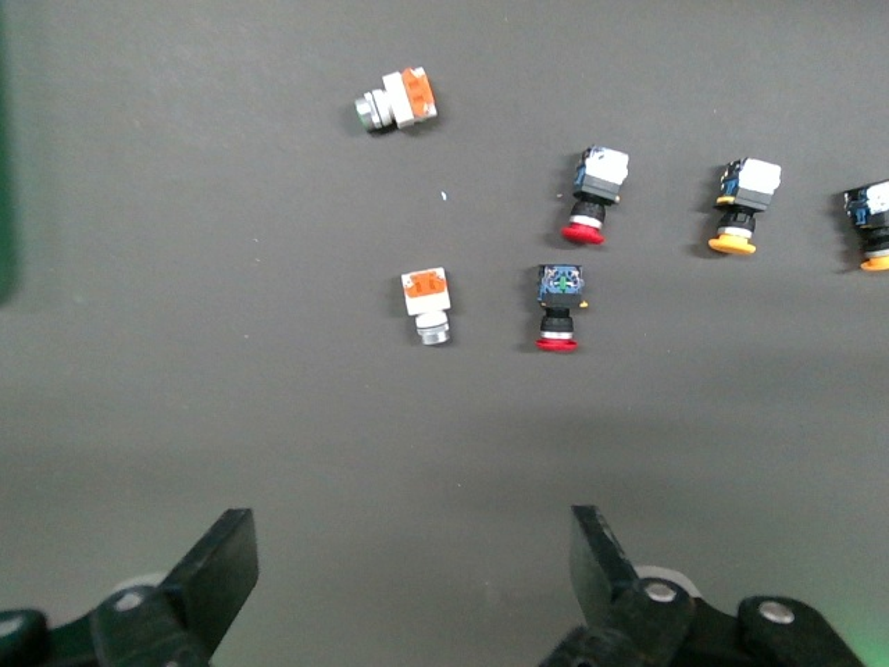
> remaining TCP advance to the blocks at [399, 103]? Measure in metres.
0.287 metres.
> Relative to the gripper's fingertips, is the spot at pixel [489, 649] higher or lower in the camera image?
Lower.
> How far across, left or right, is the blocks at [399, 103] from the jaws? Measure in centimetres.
3.0 centimetres left.
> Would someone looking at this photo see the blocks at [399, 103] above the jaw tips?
Yes.
